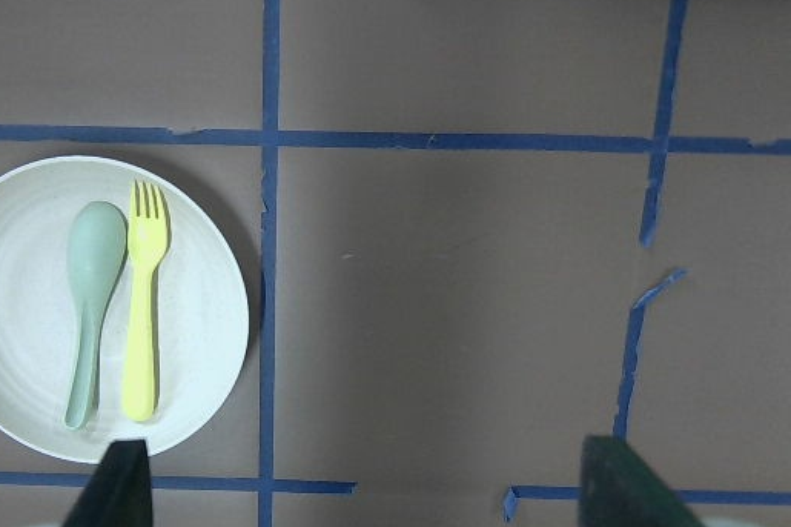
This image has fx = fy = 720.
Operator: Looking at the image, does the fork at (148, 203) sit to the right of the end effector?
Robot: No.
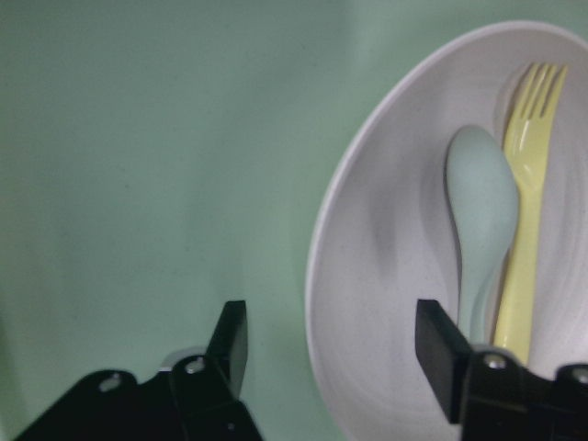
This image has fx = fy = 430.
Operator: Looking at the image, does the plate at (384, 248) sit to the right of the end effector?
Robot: Yes.
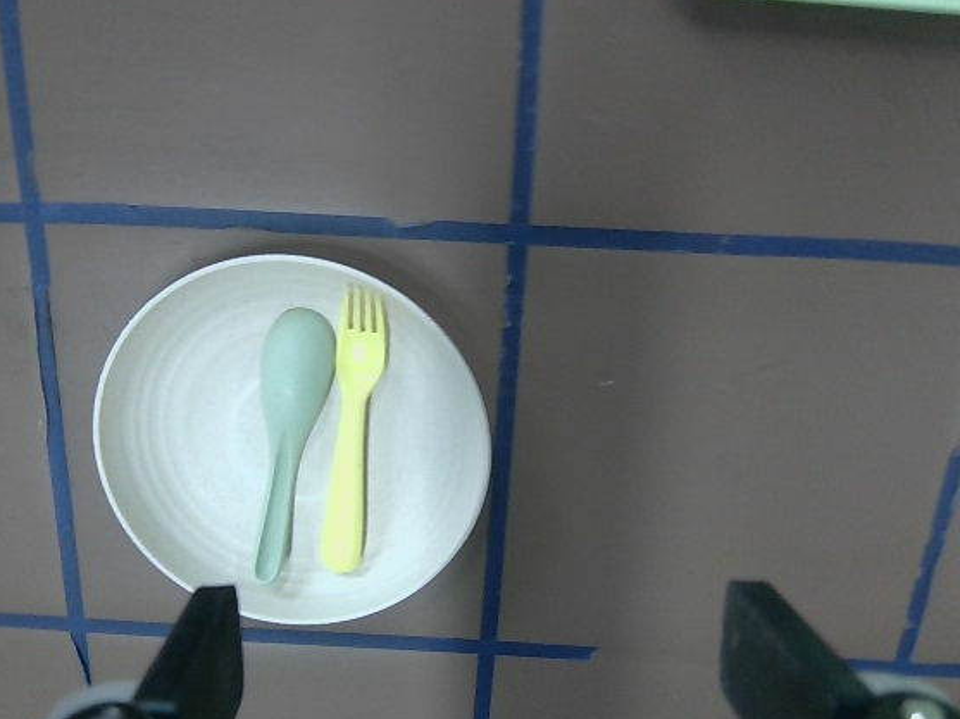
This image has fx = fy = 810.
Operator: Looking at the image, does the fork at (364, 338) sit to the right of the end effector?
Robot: No.
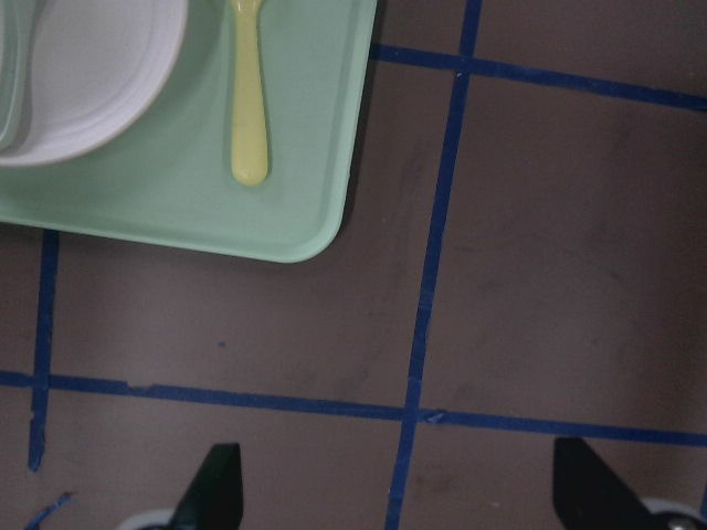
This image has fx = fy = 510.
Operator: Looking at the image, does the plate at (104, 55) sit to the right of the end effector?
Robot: No.
